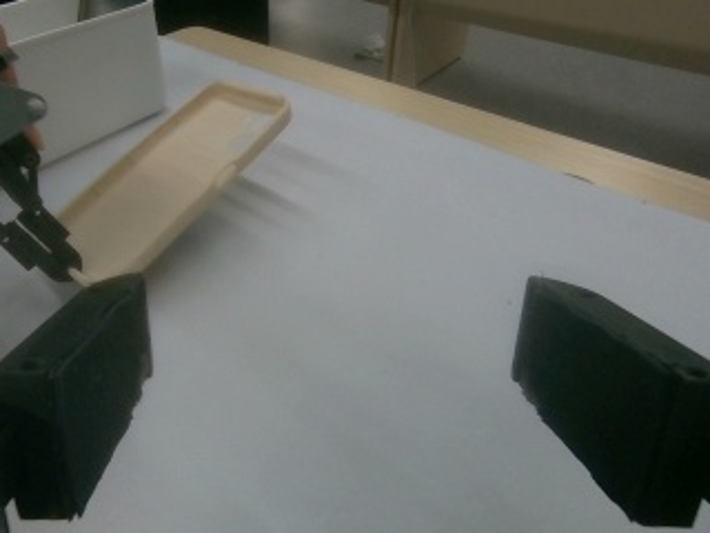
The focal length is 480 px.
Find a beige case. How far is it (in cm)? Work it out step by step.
Pixel: (134, 212)
Edge pixels: (85, 259), (254, 89)
Apparent span = sqrt((254 - 85)**2 + (259 - 89)**2) = 240 px
Real span ~ 15.9 cm
Depth = focal length * real span / apparent span = 480 * 15.9 / 240 = 31.8 cm
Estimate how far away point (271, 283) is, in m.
0.291
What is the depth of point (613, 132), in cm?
171.7
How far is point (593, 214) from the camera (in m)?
0.328
